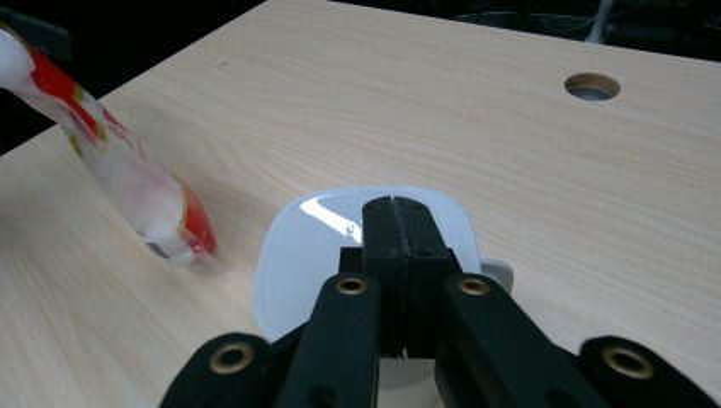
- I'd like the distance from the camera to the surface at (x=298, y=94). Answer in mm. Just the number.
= 439
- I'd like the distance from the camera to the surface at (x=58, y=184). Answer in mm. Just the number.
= 397
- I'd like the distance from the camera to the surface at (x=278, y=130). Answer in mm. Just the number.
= 399
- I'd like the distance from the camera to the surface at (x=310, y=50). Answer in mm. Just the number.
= 505
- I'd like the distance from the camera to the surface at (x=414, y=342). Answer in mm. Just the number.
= 83
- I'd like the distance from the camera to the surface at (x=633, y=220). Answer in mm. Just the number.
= 266
